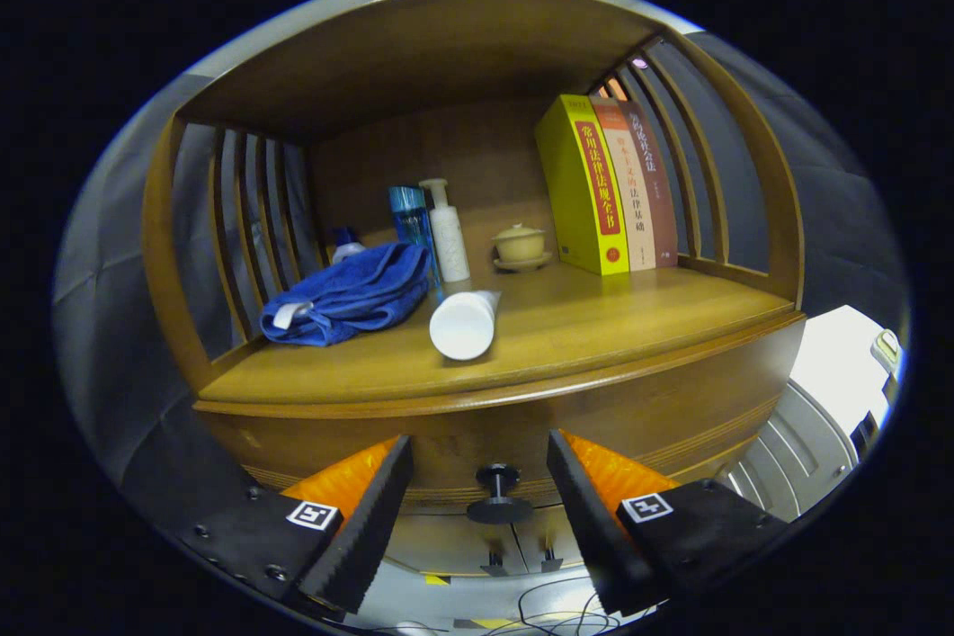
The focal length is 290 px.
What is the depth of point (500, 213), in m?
0.47
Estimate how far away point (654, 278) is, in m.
0.29
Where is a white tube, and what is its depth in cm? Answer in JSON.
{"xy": [459, 320], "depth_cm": 17.2}
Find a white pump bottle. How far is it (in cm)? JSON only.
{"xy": [444, 215], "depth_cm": 42.9}
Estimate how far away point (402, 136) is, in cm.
41.7
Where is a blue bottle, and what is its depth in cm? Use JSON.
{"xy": [408, 201], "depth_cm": 40.0}
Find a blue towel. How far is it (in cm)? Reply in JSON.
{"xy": [360, 296], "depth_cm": 25.8}
